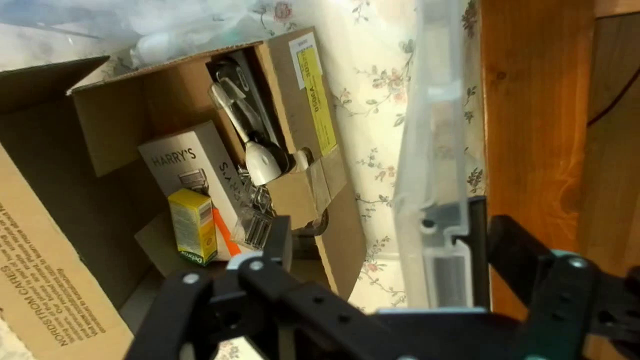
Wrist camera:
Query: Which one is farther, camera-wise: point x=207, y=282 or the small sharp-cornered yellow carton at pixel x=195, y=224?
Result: small sharp-cornered yellow carton at pixel x=195, y=224
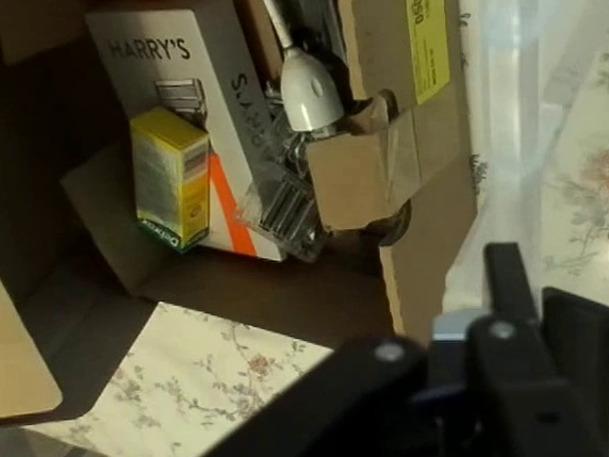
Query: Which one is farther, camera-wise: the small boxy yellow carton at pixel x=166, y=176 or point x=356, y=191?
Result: small boxy yellow carton at pixel x=166, y=176
